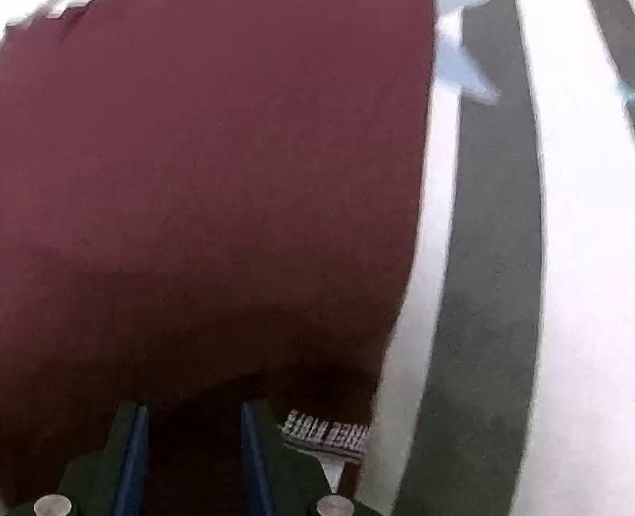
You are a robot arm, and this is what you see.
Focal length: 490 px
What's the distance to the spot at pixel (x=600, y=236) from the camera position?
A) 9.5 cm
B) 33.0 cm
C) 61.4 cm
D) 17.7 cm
D

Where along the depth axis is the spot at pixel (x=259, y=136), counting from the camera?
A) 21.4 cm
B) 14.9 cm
A

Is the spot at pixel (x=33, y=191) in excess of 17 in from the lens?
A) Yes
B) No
B

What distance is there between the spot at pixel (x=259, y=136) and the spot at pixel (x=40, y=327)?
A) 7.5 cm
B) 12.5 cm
B

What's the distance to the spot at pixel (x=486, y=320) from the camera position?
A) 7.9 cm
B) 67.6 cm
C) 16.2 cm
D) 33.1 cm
C

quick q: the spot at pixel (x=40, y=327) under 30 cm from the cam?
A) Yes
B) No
A

